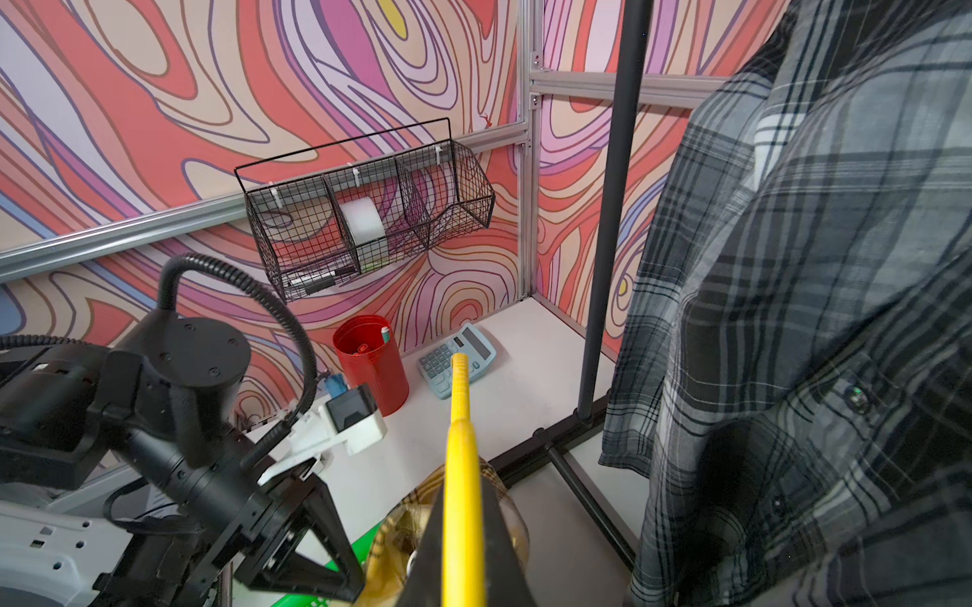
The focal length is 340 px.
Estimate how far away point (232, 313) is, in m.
0.609
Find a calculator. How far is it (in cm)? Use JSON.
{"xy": [467, 342], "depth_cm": 73.8}
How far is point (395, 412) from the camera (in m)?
0.652
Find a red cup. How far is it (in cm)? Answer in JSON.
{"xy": [369, 359], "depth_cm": 56.9}
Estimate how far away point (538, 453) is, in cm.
53.9
